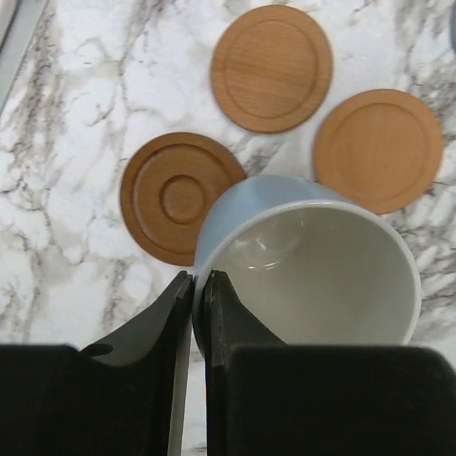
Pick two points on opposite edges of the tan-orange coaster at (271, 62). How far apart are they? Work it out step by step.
Actual size ≈ 8.9 cm
Edges: (211, 69), (331, 69)
Size in pixels = 331 - 211 = 120 px
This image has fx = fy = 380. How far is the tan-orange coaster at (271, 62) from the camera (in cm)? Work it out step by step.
Distance = focal length · actual size / size in pixels = 380 · 8.9 / 120 = 28.2 cm
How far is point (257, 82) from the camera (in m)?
0.280
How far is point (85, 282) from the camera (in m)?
0.350
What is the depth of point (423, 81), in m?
0.263
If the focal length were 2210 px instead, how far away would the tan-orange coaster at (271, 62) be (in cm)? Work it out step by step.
Distance = focal length · actual size / size in pixels = 2210 · 8.9 / 120 = 163.9 cm
